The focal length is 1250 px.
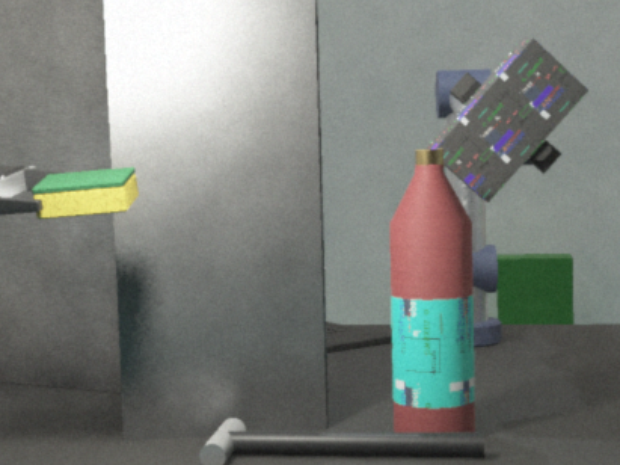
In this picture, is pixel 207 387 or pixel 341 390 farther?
pixel 341 390

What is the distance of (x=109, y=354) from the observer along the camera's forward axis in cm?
161.7

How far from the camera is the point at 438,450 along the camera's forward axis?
1.261 meters

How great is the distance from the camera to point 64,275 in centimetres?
163.9

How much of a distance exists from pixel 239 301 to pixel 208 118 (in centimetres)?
20.3

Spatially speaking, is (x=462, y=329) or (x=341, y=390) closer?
(x=462, y=329)

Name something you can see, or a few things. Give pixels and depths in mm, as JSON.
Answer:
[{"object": "sponge", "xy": [86, 192], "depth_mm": 1196}, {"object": "hammer", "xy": [335, 444], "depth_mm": 1274}, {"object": "bottle", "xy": [432, 305], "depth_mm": 1310}, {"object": "box", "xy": [507, 118], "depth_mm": 1429}]

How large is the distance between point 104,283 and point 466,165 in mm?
499

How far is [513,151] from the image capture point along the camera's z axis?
4.715 ft

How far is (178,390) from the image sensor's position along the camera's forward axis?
137.6 cm

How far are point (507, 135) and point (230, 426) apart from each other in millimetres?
457

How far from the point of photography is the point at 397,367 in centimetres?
134.2

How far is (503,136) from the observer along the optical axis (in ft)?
4.700

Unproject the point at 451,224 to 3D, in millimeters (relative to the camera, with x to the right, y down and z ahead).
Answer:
(148, -9, 1307)

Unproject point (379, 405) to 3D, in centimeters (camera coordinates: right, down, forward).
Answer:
(8.4, 21.0, 151.7)

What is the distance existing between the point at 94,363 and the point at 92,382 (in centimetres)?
2.7

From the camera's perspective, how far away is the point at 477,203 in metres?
1.901
